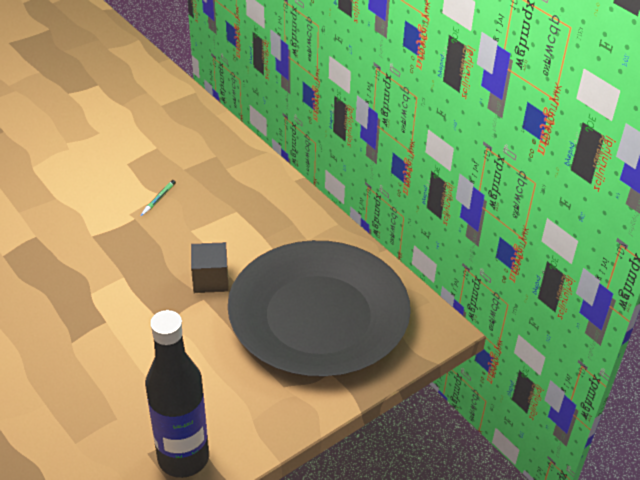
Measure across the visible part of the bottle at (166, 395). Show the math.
Physical span ≈ 5.8 cm
Edge pixels: (147, 398), (202, 390)
Span in the image = √((202 − 147)² + (398 − 390)²) = 56 px
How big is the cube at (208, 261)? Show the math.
Physical span ≈ 6.4 cm
Edge pixels: (208, 243), (210, 291)
Span in the image = √((210 − 208)² + (291 − 243)²) = 48 px
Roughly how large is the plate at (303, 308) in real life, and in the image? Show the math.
Physical span ≈ 23.5 cm
Edge pixels: (227, 308), (409, 308)
Span in the image = 409 − 227 = 182 px
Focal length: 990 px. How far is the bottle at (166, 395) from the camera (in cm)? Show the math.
Distance from the camera = focal length × physical span / span in the image = 990 × 5.8 / 56 = 102.5 cm
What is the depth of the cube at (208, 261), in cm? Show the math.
Distance from the camera = focal length × physical span / span in the image = 990 × 6.4 / 48 = 132.0 cm
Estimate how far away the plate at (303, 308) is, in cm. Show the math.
Distance from the camera = focal length × physical span / span in the image = 990 × 23.5 / 182 = 127.8 cm
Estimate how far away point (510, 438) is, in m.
1.990
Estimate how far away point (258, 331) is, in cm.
126.4
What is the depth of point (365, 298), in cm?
131.7
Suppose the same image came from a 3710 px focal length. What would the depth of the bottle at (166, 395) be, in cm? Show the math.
Distance from the camera = focal length × physical span / span in the image = 3710 × 5.8 / 56 = 384.2 cm
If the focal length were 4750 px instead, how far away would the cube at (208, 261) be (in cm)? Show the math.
Distance from the camera = focal length × physical span / span in the image = 4750 × 6.4 / 48 = 633.3 cm
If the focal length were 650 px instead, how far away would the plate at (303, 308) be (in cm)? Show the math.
Distance from the camera = focal length × physical span / span in the image = 650 × 23.5 / 182 = 83.9 cm
